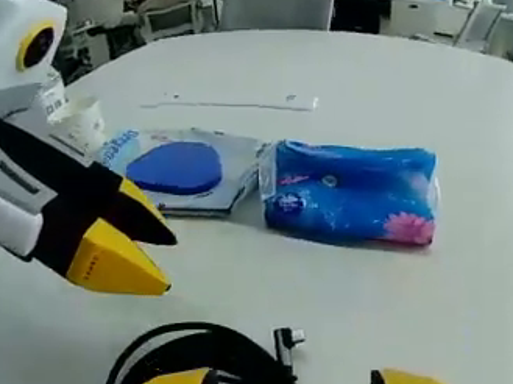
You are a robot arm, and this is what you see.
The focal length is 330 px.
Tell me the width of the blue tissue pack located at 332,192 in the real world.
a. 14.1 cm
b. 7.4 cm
b
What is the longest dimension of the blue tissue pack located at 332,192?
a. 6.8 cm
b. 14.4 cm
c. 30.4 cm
b
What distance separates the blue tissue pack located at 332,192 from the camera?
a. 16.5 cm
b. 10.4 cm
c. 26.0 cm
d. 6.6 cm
c
